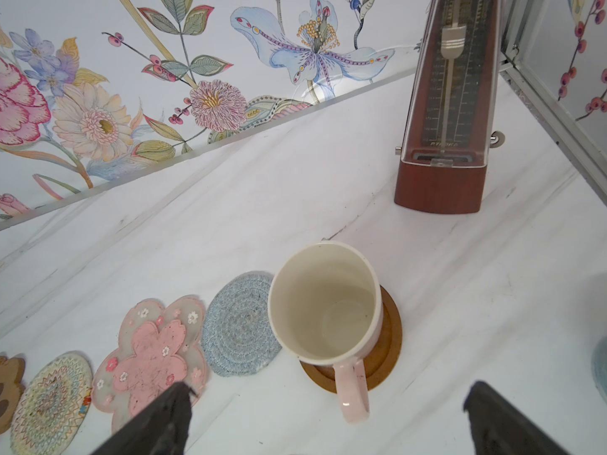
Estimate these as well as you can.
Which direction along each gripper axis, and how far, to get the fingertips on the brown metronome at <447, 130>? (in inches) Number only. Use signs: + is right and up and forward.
4.4, 2.2, 8.0

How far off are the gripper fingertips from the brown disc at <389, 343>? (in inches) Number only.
7.4

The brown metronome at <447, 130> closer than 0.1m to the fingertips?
no

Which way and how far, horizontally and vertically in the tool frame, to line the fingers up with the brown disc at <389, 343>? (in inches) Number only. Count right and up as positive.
2.5, -4.6

